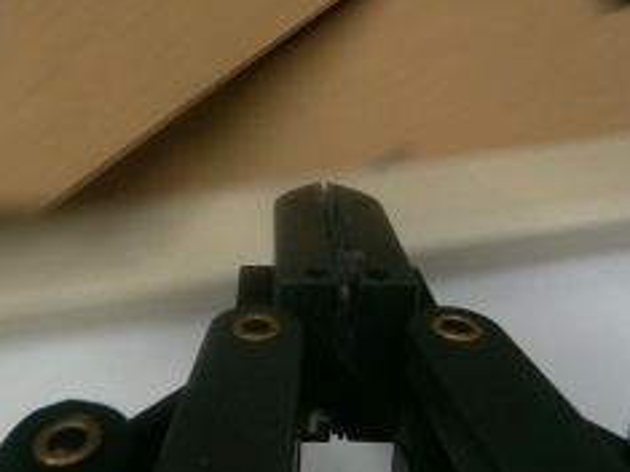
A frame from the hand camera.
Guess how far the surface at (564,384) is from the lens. I'd say 139 millimeters.
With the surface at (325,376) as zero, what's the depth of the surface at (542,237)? About 77 millimeters further away.
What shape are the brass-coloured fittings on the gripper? They are round rings with a hole in the middle.
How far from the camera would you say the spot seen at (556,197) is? Roughly 164 millimeters.
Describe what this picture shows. A black robot gripper with its jaws closed points toward tan, wood-like panels and a pale strip, with a whitish surface below.
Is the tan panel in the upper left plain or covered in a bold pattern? It is mostly plain, with no bold pattern.
